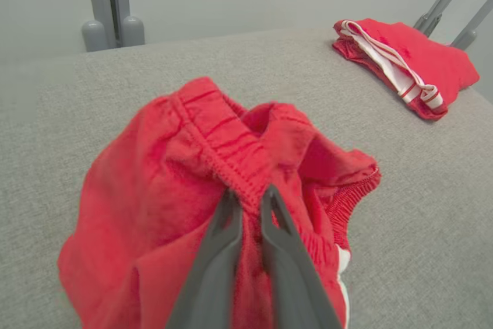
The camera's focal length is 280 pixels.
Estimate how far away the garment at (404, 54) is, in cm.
36.6
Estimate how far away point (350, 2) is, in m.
0.760
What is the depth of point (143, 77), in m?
0.267
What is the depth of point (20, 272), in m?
0.149
